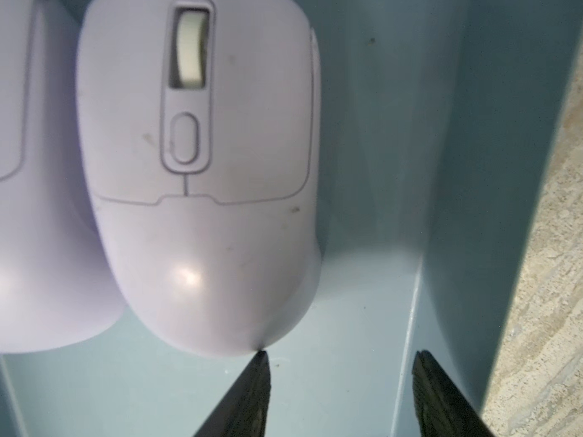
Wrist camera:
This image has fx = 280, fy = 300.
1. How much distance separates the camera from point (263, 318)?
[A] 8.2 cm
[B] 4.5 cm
A
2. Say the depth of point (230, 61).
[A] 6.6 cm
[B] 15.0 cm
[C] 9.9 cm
A
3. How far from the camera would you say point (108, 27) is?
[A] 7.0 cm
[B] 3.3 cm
A
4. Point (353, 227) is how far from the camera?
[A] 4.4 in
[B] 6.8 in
A
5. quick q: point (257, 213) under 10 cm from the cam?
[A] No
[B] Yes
B
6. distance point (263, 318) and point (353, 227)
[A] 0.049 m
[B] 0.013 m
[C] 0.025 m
A
